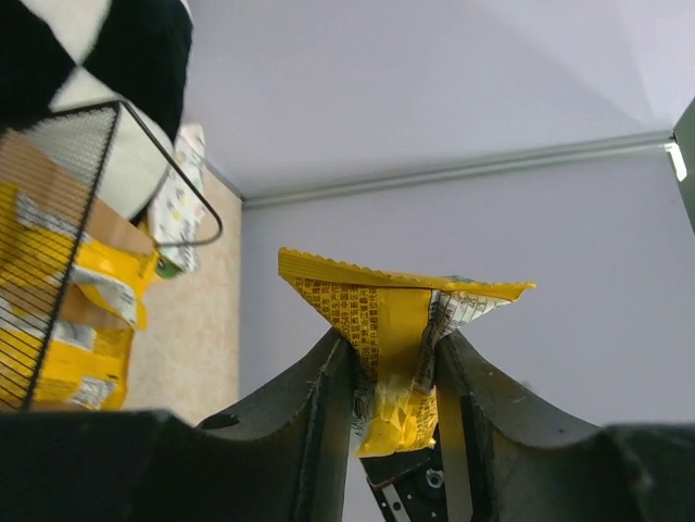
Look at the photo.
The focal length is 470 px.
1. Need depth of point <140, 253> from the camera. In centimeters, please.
37.2
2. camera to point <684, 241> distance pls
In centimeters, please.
86.2
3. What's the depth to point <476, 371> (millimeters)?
92
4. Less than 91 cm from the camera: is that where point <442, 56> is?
yes
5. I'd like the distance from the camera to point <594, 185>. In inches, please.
37.1
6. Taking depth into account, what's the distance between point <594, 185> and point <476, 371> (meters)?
1.001
